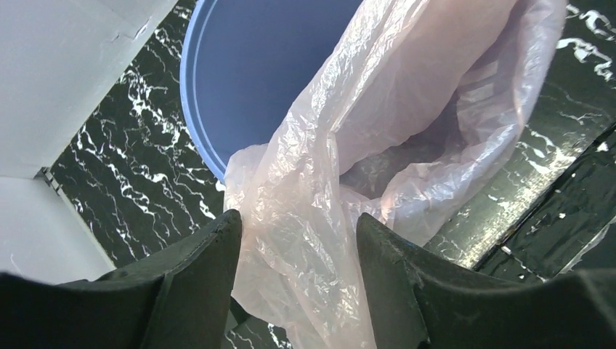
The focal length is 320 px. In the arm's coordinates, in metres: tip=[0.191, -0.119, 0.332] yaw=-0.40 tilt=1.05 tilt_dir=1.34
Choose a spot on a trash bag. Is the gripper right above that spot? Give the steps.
Trash bag: pixel (394, 138)
Going straight down, the gripper lands at: (297, 214)
Error right in the image ≈ 0.046 m
Error up in the image ≈ 0.078 m
Image right, in the arm's axes = (cos(yaw), sin(yaw)) = (cos(-0.40), sin(-0.40)) = (0.921, -0.389)
Image up, in the arm's axes = (-sin(yaw), cos(yaw)) = (0.389, 0.921)
Move = error right × image right + error up × image up = 0.046 × (0.921, -0.389) + 0.078 × (0.389, 0.921) = (0.073, 0.054) m
New position = tip + move = (0.191, -0.119) + (0.073, 0.054) = (0.264, -0.065) m
Length of the move = √(0.073² + 0.054²) = 0.091 m
Lined up (within 0.02 m)? 0.091 ≥ 0.02, so no
